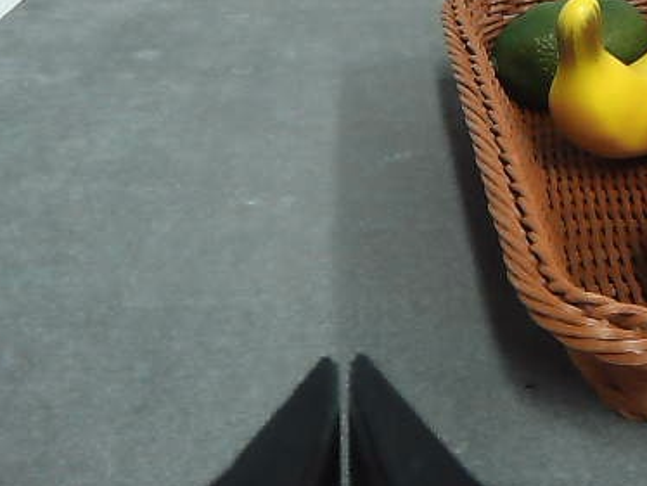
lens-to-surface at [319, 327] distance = 12.0 inches
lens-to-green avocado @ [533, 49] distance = 15.1 inches
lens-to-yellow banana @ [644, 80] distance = 12.8 inches
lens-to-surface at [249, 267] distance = 13.2 inches
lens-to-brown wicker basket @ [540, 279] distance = 8.8 inches
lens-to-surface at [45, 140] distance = 17.2 inches
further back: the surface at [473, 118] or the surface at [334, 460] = the surface at [473, 118]
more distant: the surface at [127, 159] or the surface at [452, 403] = the surface at [127, 159]
